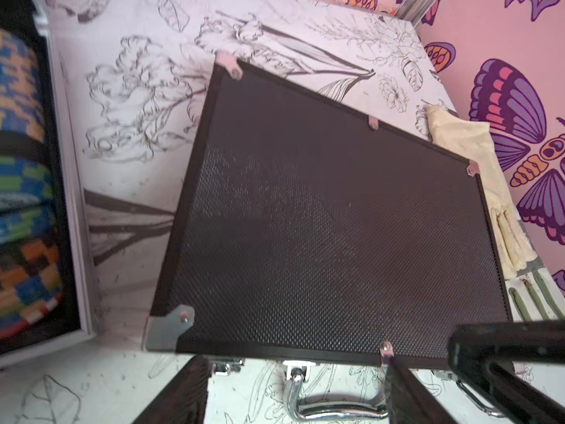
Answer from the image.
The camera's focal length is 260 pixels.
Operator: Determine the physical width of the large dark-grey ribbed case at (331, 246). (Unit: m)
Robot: 0.194 m
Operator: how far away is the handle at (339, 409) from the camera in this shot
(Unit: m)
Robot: 0.211 m
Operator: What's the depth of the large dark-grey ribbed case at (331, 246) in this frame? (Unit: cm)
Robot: 18.6 cm
